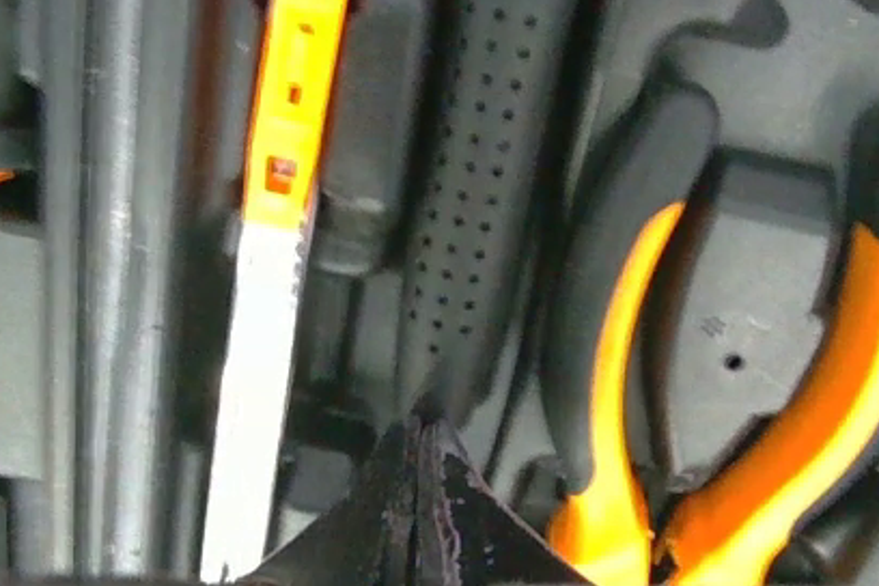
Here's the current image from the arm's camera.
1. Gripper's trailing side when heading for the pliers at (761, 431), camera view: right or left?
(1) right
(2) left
2
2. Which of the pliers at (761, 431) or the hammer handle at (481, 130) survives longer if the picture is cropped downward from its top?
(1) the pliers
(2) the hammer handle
1
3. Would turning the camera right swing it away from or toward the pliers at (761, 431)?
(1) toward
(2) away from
1
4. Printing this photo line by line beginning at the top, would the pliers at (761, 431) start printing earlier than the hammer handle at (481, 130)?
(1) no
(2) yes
1
